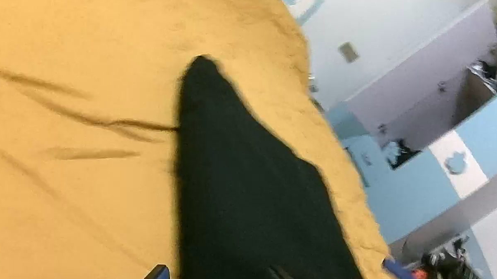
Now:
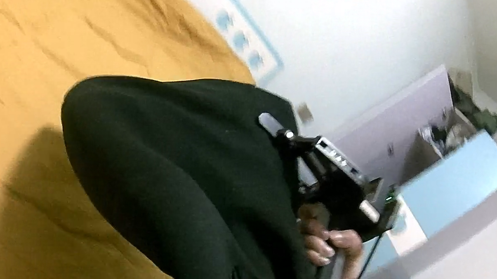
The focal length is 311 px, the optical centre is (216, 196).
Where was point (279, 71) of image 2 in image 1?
[317, 8]
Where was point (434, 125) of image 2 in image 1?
[483, 62]
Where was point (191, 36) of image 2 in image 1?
out of view
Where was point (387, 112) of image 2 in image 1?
[434, 46]
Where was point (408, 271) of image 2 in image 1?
[468, 218]
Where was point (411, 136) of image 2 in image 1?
[461, 74]
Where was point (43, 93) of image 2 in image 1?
out of view
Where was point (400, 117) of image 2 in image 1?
[449, 52]
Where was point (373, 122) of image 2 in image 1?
[421, 57]
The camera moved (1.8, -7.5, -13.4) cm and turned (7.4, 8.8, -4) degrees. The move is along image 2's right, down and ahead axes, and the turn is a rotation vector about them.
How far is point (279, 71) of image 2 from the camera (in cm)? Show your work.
Same point in image 1: (317, 8)
Lens distortion: too large to triangulate
Depth: about 203.7 cm
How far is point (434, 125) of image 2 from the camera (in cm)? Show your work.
Same point in image 1: (483, 62)
Lens distortion: too large to triangulate
Depth: about 194.4 cm
